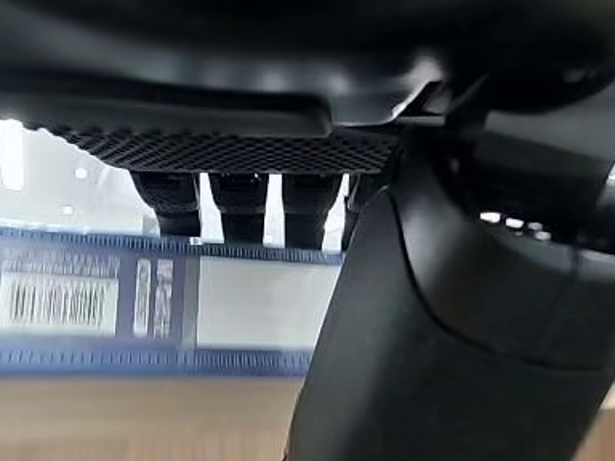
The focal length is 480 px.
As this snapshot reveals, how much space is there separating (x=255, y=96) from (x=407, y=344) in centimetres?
3.7

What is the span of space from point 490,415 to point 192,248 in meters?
0.074

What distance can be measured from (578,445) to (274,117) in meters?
0.059

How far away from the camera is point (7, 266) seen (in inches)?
3.74

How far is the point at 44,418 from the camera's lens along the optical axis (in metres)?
0.092

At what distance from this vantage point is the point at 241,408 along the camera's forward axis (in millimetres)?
109

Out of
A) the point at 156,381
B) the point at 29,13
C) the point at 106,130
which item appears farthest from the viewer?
the point at 156,381

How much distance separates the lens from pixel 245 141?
0.079m

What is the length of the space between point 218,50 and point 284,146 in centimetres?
2.4

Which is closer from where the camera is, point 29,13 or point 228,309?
point 29,13

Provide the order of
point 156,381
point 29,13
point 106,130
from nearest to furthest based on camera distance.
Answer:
1. point 29,13
2. point 106,130
3. point 156,381

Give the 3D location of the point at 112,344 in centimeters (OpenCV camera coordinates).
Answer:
(-4.2, 2.5, 10.1)

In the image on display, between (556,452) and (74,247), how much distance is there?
0.308 feet

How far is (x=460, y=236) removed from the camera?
0.057m

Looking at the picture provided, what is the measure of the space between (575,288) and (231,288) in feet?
0.253

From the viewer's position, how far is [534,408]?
6.1 cm

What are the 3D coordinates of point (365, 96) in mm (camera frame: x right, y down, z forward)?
(7, -17, 63)

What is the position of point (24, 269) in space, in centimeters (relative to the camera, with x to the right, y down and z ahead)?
(-5.8, 0.8, 9.6)

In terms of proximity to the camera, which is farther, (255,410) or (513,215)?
(255,410)

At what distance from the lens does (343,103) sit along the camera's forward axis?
0.210ft

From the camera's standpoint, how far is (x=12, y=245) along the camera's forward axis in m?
0.096

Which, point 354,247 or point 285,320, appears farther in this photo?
point 285,320

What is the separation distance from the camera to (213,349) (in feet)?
0.363
